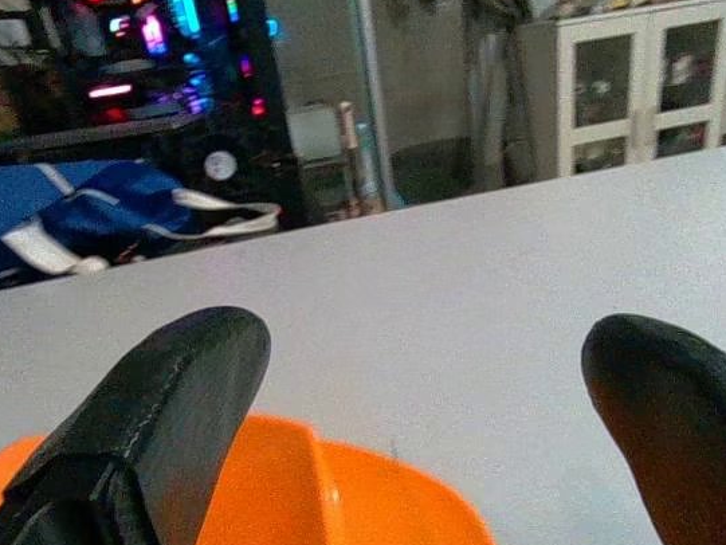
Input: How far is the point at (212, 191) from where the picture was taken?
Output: 926 mm
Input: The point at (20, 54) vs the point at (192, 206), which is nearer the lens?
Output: The point at (192, 206)
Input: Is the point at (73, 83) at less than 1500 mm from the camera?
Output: Yes
